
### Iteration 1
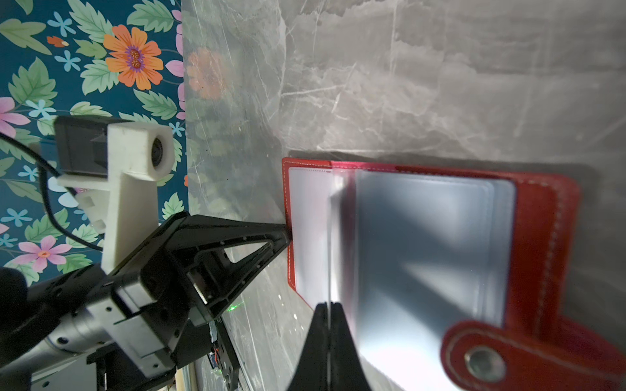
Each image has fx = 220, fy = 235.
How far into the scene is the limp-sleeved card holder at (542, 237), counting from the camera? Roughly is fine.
About 64 mm
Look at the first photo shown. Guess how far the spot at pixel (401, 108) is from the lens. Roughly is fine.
About 99 mm

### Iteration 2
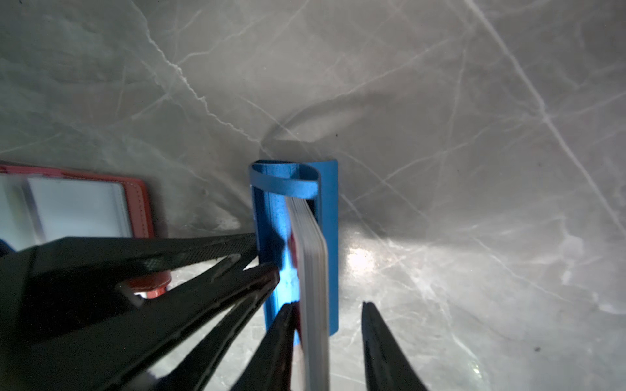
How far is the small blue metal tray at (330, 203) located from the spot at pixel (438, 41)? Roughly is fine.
About 83 mm

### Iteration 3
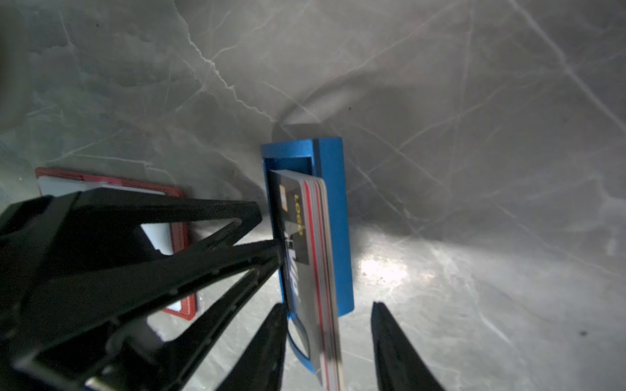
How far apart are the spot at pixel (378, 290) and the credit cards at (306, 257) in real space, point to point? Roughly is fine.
About 70 mm
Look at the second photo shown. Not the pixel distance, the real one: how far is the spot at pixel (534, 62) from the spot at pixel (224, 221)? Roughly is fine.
About 169 mm
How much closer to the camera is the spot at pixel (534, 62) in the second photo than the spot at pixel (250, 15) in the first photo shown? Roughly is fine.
111 mm
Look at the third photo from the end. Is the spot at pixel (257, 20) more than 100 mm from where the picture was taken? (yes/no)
Yes
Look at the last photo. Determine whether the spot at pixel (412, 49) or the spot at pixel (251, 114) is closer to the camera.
The spot at pixel (412, 49)
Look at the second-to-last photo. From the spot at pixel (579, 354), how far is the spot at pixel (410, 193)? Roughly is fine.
About 133 mm
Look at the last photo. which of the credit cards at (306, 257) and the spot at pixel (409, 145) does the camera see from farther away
The spot at pixel (409, 145)
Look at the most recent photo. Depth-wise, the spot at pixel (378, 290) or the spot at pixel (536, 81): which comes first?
The spot at pixel (536, 81)
